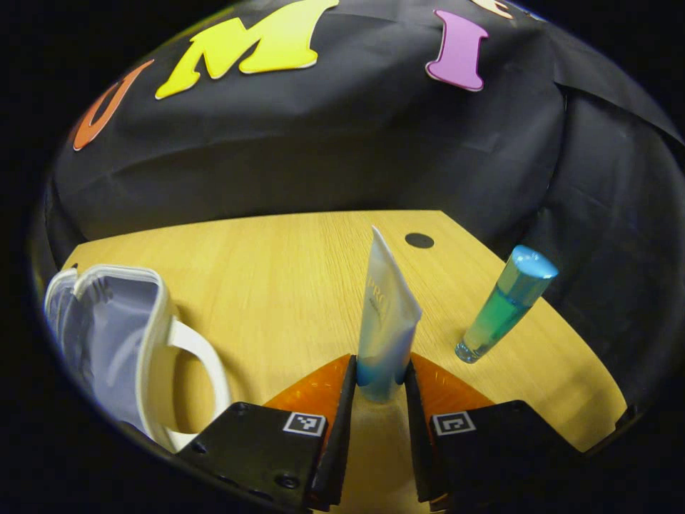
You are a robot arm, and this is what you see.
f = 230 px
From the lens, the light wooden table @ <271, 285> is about 26.6 cm away.
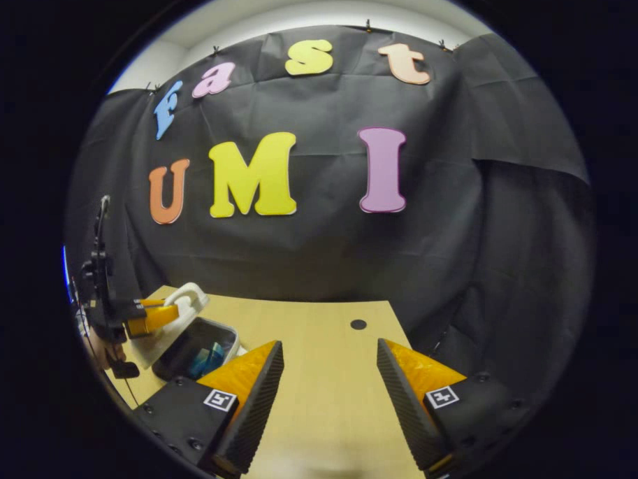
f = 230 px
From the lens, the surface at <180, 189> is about 84.9 cm away.
